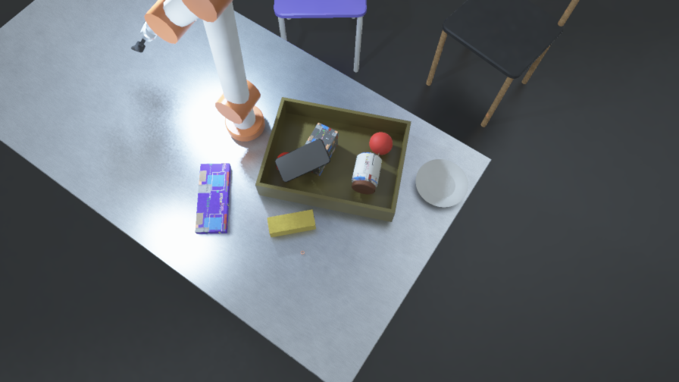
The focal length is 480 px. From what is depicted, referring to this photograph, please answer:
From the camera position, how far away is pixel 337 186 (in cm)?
142.6

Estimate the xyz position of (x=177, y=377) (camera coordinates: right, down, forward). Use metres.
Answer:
(-0.697, 0.802, 2.060)

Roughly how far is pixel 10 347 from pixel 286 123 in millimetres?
1670

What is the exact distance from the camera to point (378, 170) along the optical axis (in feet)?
4.547

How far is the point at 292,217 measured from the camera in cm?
135.2

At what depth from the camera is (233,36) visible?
107.9 cm

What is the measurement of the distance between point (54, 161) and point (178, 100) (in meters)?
0.409

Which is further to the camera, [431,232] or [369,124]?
[369,124]

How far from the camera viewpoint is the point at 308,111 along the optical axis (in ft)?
4.866

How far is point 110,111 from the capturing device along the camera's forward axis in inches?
59.67

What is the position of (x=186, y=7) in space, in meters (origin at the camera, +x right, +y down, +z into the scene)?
(-0.328, -0.393, 1.021)

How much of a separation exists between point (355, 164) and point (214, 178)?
1.377ft

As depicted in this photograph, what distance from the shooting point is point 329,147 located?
138.8 cm

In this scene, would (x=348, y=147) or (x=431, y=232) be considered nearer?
(x=431, y=232)

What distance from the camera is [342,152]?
147.0 cm

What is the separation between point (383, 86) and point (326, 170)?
1.336 m

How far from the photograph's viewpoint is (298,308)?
129.1 cm

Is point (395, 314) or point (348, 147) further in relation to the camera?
point (395, 314)

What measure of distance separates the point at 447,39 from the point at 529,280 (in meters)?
1.431

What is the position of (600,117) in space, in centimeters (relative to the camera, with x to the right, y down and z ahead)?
(141.7, -40.1, 259.3)

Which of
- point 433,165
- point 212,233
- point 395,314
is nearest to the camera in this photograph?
point 212,233

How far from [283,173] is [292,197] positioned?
2.94 inches

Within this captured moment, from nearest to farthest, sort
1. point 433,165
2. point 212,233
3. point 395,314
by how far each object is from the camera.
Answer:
point 212,233 → point 433,165 → point 395,314
